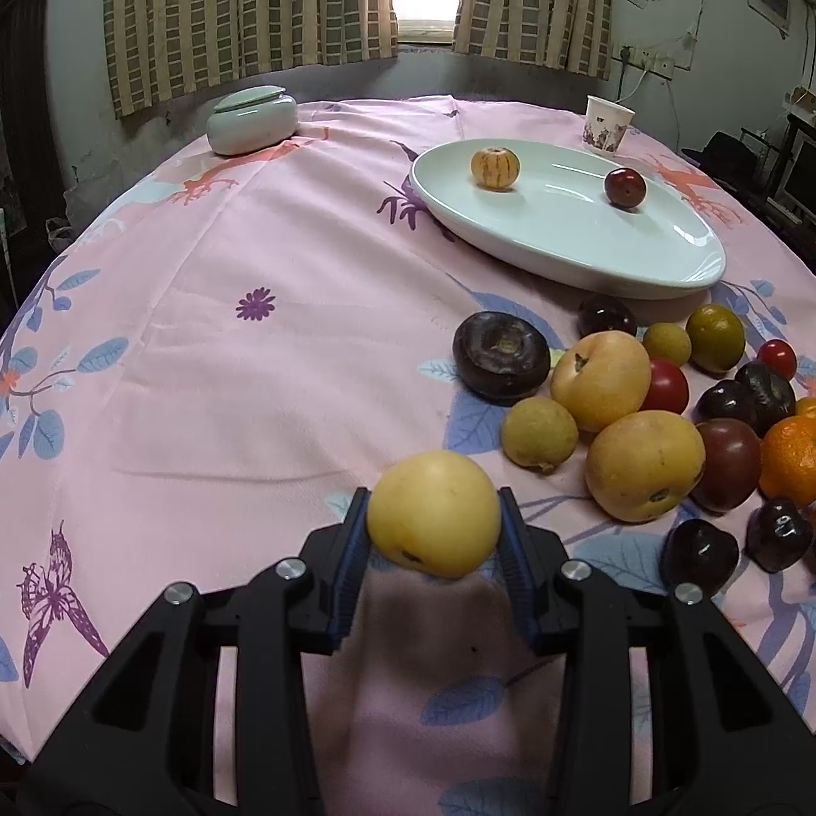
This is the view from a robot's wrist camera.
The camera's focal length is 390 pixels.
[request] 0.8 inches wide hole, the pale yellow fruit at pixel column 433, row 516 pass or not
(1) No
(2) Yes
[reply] (1)
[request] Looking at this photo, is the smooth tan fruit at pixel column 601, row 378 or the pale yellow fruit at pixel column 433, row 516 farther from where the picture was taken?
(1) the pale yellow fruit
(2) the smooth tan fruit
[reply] (2)
